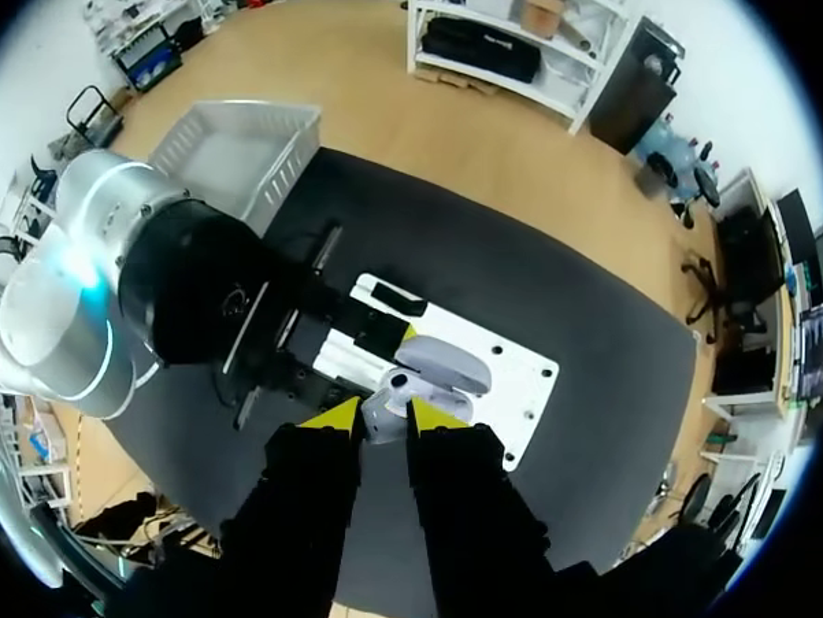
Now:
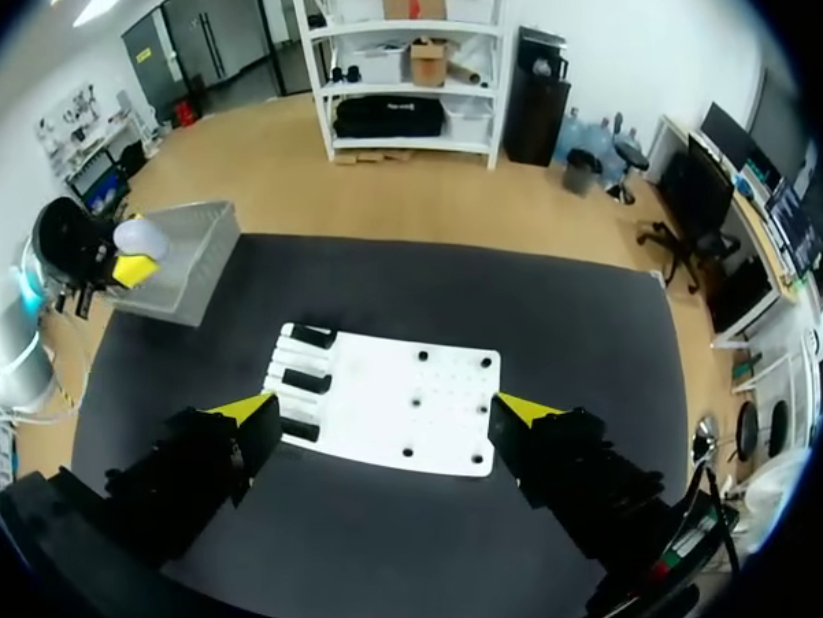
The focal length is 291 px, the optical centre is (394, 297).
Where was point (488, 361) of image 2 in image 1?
[548, 372]
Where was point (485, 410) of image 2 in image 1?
[532, 417]
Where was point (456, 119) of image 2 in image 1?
[552, 75]
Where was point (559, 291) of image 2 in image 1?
[622, 322]
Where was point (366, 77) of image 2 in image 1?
[470, 3]
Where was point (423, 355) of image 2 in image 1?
[498, 349]
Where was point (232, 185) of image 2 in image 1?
[296, 73]
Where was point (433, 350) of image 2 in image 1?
[507, 347]
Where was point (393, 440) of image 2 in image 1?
hidden
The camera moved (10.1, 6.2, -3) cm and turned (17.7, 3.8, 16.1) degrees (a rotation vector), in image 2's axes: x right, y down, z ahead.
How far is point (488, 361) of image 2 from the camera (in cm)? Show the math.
Same point in image 1: (548, 372)
Lens distortion: too large to triangulate
Estimated depth: about 34.7 cm
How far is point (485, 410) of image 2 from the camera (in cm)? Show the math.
Same point in image 1: (532, 417)
Lens distortion: too large to triangulate
Estimated depth: about 32.0 cm
